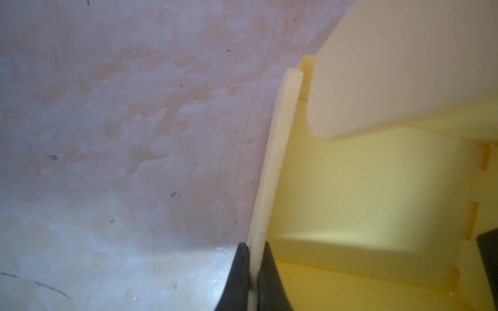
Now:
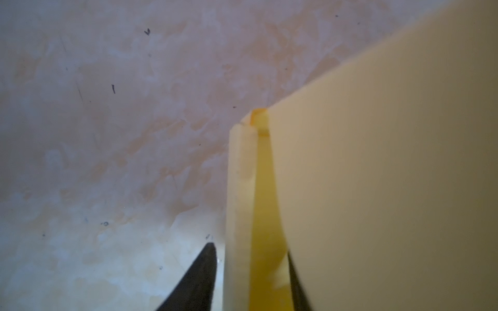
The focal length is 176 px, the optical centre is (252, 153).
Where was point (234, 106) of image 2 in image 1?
[229, 50]
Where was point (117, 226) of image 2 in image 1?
[67, 162]
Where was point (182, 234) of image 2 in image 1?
[144, 186]
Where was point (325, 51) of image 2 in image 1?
[342, 8]
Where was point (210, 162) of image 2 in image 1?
[190, 109]
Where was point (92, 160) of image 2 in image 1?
[49, 79]
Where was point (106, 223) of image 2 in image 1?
[54, 157]
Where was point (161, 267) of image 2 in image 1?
[113, 220]
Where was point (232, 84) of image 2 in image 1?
[230, 24]
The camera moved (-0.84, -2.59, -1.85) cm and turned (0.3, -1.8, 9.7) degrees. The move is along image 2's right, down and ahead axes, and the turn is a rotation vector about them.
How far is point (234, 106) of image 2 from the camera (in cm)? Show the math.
Same point in image 1: (229, 50)
Lens distortion: small, but non-square pixels can throw off triangulation
Estimated depth ≈ 13.3 cm
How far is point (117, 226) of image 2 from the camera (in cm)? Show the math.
Same point in image 1: (67, 162)
Lens distortion: small
With the camera's turn undone = (67, 162) rotated by (-0.3, 1.8, -9.7) degrees = (82, 192)
Shift in x = 82 - 117 = -35 px
Pixels from centre = 82 - 252 = -170 px
Depth = (focal length · move right - pixels from centre · move ahead) / shift = (176 · (-0.84) - (-170) · (-1.85)) / (-35) = (-147.84 - 314.5) / (-35) = -462.34 / (-35) = 13.2 cm
